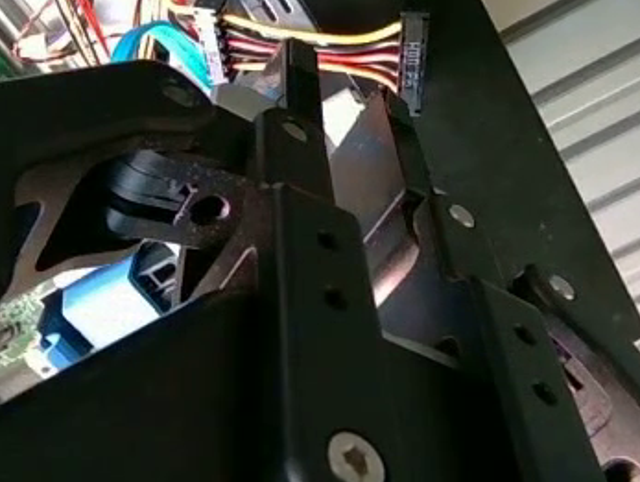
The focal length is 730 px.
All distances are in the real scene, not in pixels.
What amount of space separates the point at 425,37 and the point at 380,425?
0.103m

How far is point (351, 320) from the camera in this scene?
0.083 metres

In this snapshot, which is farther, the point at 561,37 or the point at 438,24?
the point at 561,37

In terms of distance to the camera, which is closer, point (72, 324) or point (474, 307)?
point (474, 307)

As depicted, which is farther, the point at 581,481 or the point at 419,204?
the point at 419,204

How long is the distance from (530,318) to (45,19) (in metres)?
0.295

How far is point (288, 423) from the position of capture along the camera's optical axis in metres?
0.067

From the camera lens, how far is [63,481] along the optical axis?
6.0cm

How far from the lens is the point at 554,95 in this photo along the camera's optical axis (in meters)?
0.378

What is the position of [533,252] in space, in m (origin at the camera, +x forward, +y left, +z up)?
(0.209, -0.060, -0.003)

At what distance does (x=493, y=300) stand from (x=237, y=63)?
0.100 meters

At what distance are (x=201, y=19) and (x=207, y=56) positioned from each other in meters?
0.011

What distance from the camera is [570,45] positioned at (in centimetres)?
36.2

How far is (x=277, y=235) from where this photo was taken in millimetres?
89

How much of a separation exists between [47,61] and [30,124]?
0.265 meters

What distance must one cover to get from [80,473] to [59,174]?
0.042 meters

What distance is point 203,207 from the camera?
11.5 cm

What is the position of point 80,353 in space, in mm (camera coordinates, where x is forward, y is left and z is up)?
(242, 79, -37)

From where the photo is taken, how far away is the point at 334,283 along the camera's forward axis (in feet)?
0.284

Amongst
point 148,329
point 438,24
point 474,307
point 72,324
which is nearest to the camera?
point 148,329

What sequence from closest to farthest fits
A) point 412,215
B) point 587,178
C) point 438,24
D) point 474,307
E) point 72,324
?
point 474,307 < point 412,215 < point 438,24 < point 72,324 < point 587,178

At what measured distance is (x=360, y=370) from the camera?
3.06 inches

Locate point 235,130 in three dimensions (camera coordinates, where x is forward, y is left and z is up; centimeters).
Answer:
(11.9, 1.4, 1.8)
